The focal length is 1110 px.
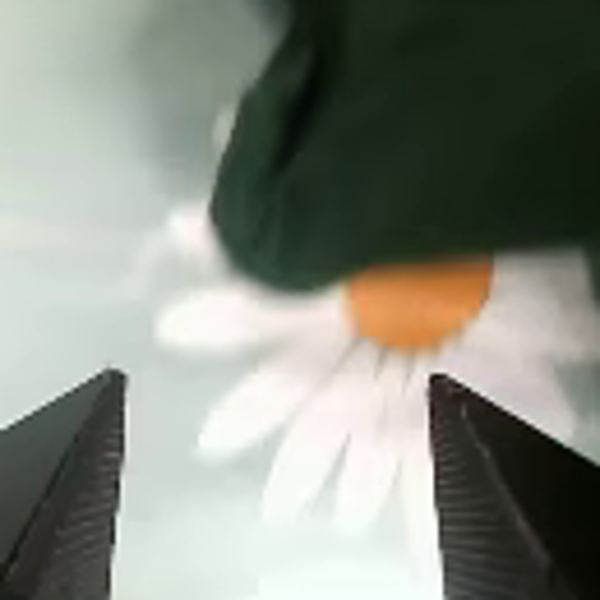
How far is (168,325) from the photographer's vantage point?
0.771 ft

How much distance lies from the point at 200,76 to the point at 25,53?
0.116 ft

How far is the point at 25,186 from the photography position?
0.712 ft

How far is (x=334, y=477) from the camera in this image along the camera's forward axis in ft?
0.85

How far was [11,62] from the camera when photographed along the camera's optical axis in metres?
0.21

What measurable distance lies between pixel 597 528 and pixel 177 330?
15.9 cm

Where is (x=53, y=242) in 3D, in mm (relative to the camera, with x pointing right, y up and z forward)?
(-49, 12, 222)

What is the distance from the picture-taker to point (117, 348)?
0.762 feet

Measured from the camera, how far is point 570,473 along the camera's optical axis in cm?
9.5

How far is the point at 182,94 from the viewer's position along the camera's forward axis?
0.22 metres

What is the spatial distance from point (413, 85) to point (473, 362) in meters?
0.07

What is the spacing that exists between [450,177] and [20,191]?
0.310ft

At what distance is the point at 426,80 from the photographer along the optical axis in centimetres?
24.2

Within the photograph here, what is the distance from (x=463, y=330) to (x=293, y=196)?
55mm

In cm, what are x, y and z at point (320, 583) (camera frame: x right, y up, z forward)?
(0.5, -6.7, 26.6)

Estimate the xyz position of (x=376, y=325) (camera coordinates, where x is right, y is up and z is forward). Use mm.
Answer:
(17, -6, 254)

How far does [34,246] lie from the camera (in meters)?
0.22

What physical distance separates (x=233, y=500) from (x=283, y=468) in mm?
14
